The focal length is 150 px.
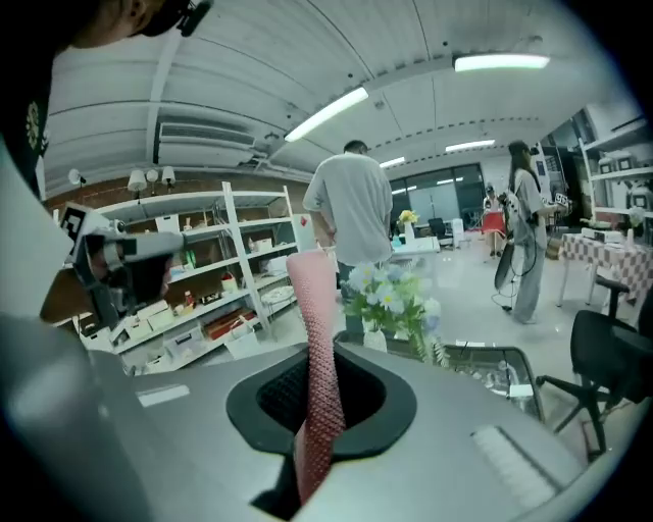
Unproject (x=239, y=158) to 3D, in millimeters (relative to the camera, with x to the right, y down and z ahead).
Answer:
(-1342, -1628, 1913)

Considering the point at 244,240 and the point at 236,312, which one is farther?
the point at 244,240

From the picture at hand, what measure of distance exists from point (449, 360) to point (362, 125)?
10.737 feet

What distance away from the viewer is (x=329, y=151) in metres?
2.918

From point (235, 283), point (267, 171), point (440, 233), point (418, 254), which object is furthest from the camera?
point (440, 233)

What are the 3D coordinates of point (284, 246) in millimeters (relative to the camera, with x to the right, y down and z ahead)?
(-654, -279, 2318)

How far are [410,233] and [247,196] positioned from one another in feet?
6.922

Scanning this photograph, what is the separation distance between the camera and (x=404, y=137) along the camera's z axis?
254.1 cm

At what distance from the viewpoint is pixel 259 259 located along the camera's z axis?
8.238 feet

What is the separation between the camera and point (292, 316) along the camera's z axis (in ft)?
7.195

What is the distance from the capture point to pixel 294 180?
3.326m

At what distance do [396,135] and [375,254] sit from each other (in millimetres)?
3171

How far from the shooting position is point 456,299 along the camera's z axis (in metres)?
1.543

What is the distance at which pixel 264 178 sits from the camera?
272.9 cm

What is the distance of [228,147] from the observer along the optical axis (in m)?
1.596

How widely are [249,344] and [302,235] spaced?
6.166 ft

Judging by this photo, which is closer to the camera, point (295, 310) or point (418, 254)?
point (418, 254)
